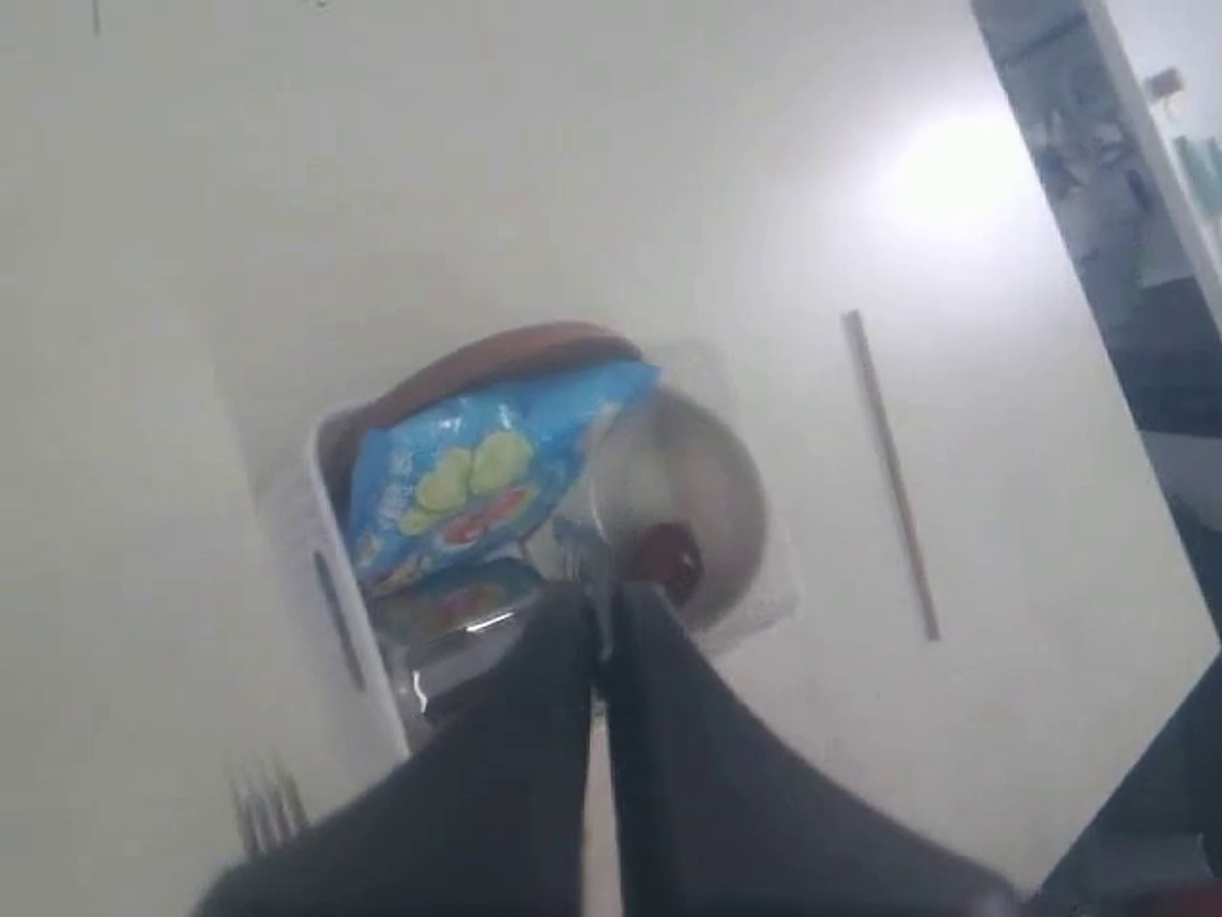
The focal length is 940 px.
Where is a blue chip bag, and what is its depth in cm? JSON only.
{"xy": [451, 486], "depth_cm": 32.8}
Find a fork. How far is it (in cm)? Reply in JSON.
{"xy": [264, 793], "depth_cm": 37.5}
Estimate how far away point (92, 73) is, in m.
0.410
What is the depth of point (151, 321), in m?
0.397
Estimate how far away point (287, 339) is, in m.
0.430
